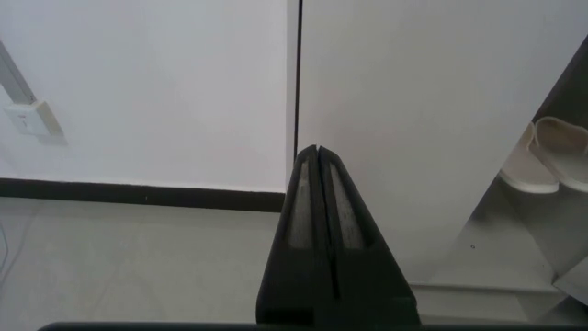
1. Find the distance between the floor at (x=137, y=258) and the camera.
0.634 meters.
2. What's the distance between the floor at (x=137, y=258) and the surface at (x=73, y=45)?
0.421 meters.
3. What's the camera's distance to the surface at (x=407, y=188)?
0.337 meters.
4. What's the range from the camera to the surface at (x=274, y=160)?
0.628 meters.
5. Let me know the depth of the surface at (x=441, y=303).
0.568 meters.
